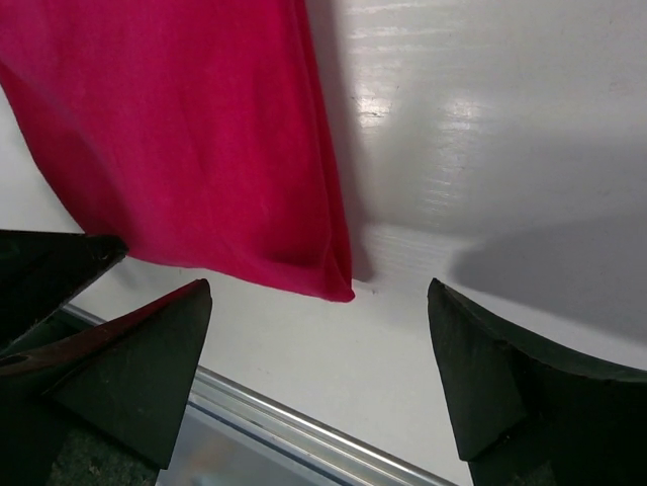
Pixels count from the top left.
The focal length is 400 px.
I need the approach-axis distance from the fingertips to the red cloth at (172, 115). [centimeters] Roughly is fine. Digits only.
5

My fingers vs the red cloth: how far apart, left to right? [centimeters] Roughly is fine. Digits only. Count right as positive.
-6

